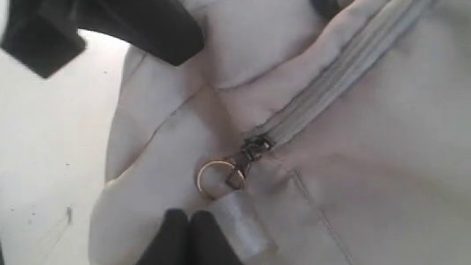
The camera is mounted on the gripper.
Lateral offset direction of the zipper at pixel <324, 96> relative to the TCP: left or right?
right
